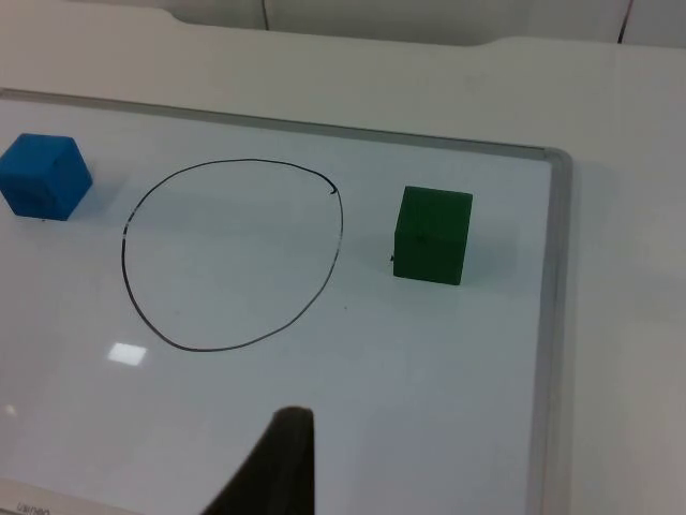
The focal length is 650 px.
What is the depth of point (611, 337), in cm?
44.2
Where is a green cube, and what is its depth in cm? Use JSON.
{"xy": [432, 227], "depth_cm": 44.7}
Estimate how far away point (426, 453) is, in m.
0.393
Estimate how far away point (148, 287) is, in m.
0.494
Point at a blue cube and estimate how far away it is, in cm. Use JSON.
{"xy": [46, 179], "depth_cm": 51.3}
